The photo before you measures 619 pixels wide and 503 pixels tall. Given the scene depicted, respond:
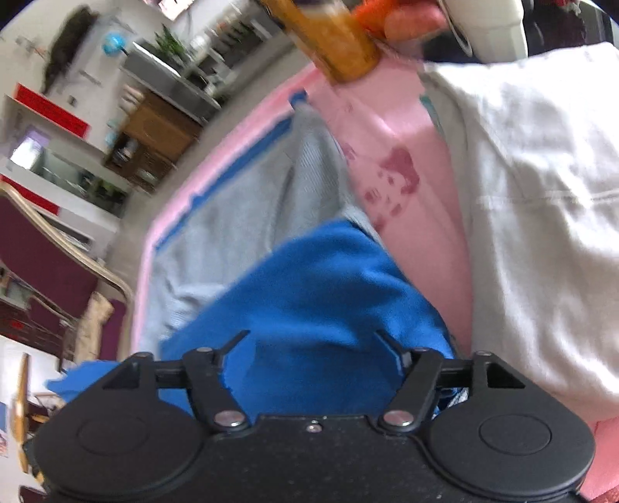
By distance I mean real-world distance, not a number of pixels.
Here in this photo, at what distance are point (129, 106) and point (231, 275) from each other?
231.3cm

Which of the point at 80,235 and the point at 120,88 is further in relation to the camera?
the point at 80,235

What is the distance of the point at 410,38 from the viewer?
229 millimetres

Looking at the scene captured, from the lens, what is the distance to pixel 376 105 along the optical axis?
26.7 centimetres

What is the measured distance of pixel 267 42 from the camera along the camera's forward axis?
1583 mm

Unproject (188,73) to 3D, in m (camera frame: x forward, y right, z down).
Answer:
(1.671, -0.971, -1.478)

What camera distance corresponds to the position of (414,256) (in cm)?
18.6

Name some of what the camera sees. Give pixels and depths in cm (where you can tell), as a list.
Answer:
- maroon chair (39, 252)
- white garment (542, 193): 9.8 cm
- pink sheet (406, 128): 22.8 cm

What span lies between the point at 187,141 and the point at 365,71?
2.170 m

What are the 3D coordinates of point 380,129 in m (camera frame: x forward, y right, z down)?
(0.248, 0.062, -0.131)

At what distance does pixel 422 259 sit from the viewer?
0.594ft

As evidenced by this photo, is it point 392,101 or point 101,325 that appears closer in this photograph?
point 392,101

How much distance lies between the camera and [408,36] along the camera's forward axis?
0.227 metres

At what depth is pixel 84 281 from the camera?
0.551 m

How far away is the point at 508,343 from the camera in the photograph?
0.101 m

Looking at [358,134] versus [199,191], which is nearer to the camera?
[358,134]

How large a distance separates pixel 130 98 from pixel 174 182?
83.8cm

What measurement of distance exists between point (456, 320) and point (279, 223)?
0.639 feet
